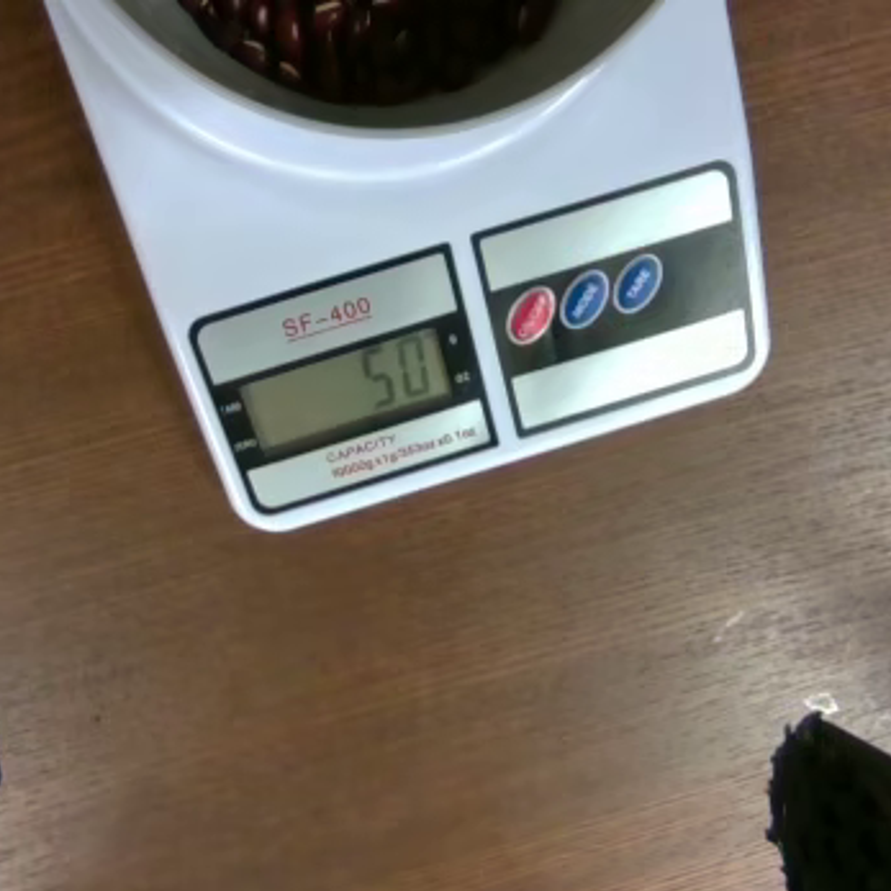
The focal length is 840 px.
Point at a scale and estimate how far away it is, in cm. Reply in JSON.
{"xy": [458, 294], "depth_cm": 21.1}
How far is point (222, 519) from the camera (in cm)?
24.2
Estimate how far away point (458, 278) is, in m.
0.210
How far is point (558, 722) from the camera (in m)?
0.268
